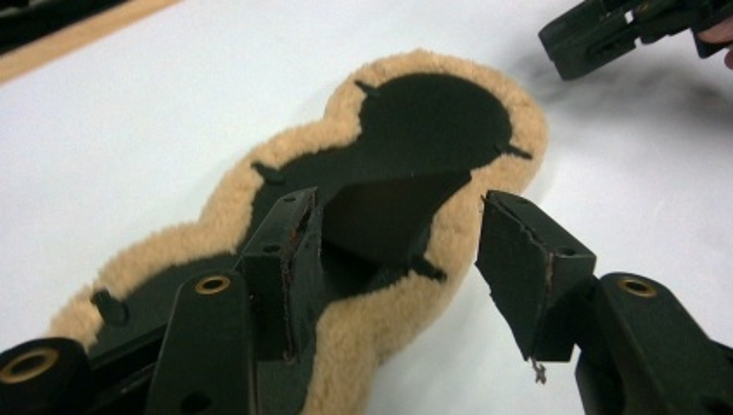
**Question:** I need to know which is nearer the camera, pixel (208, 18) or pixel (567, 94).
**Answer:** pixel (567, 94)

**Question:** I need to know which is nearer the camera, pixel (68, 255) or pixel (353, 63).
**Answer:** pixel (68, 255)

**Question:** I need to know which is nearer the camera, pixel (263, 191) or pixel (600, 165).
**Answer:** pixel (263, 191)

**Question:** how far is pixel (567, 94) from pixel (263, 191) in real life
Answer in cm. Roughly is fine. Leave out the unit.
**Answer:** 23

